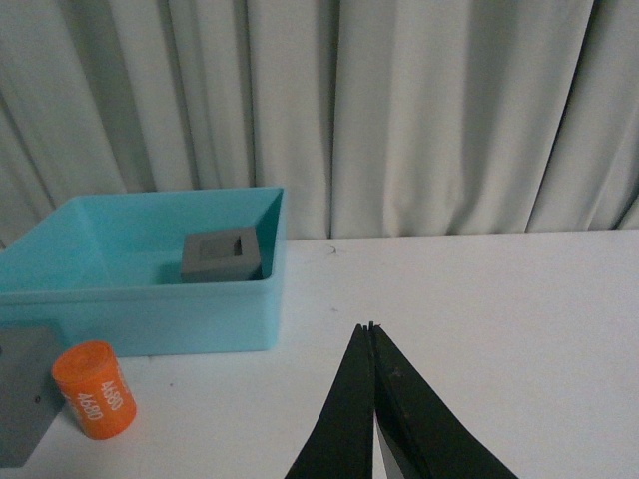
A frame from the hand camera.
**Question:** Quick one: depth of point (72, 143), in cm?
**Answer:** around 55.5 centimeters

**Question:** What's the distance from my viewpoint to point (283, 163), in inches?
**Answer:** around 22.7 inches

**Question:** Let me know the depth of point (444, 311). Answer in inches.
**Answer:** around 19.9 inches

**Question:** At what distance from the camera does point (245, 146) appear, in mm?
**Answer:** around 564 millimeters

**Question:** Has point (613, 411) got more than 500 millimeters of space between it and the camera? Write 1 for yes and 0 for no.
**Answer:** 0

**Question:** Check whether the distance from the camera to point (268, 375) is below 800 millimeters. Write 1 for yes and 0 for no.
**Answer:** 1

